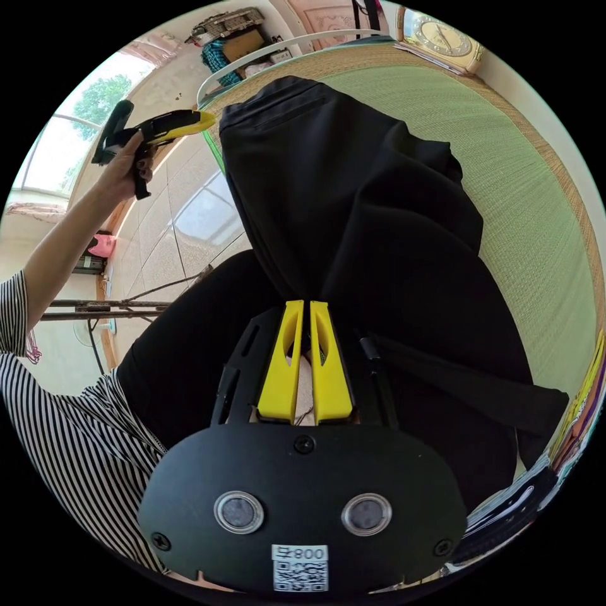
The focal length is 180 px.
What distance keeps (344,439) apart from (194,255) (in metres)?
1.333

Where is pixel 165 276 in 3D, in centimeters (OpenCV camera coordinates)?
(-110.9, -24.9, 112.3)

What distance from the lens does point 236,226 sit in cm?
94.7

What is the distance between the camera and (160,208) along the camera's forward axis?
1.182 meters

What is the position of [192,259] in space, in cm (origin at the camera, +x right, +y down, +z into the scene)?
(-78.3, -33.5, 104.8)

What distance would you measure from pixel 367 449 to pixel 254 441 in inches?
1.35

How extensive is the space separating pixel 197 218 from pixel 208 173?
40.1 cm

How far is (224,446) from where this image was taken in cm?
4.1

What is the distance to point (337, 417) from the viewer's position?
2.34 inches

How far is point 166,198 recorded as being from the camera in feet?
3.789

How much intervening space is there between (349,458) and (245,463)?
0.030m

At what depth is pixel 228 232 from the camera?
3.165ft

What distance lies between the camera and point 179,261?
3.559 ft

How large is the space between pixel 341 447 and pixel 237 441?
3.2 cm

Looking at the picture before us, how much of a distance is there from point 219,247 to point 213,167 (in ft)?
2.398

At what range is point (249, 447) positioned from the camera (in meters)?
0.042

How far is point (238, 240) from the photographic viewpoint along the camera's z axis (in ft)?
3.092

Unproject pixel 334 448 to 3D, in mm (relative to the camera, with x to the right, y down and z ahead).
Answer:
(8, 42, 43)
